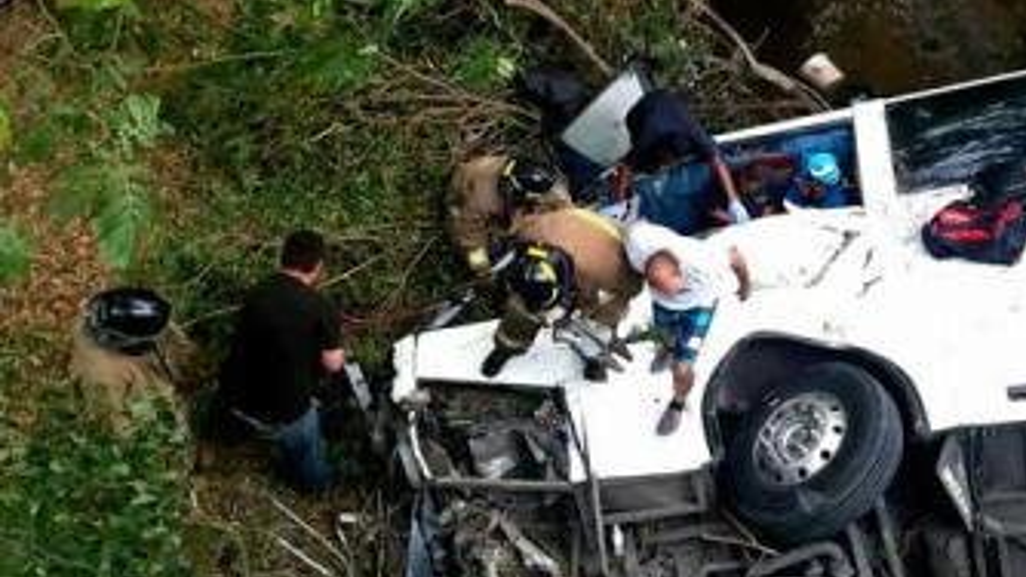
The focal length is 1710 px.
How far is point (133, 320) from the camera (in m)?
5.750
